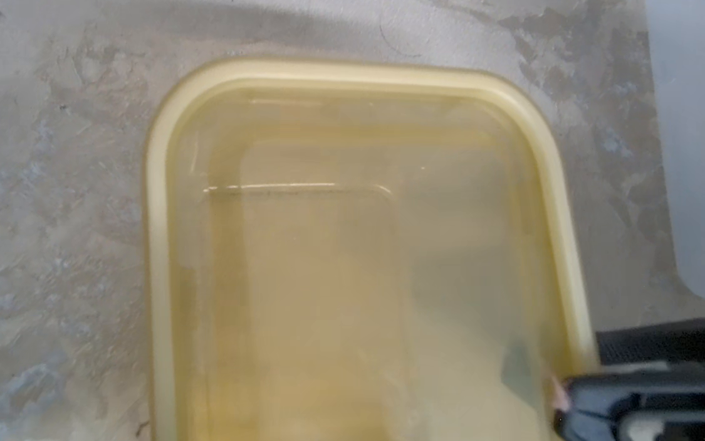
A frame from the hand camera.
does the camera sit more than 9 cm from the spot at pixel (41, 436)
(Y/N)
Y

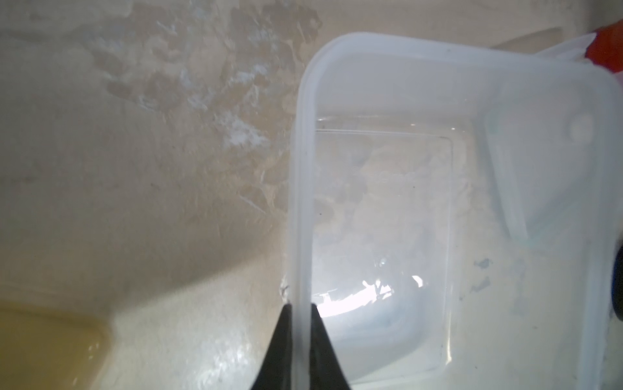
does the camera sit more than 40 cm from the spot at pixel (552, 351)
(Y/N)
N

